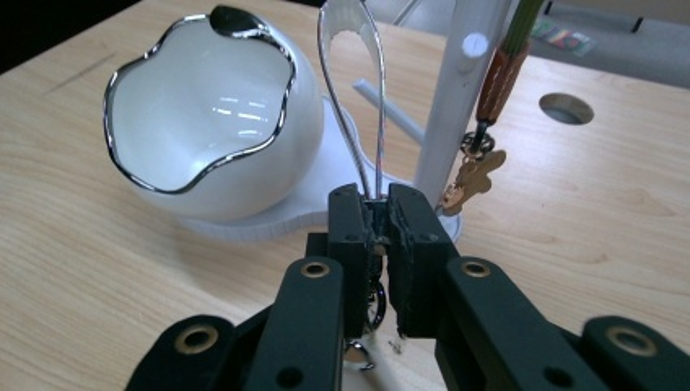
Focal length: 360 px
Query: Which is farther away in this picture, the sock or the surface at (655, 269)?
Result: No sock in view
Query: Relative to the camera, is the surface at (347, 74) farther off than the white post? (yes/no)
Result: Yes
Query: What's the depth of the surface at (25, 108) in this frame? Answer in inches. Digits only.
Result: 13.4
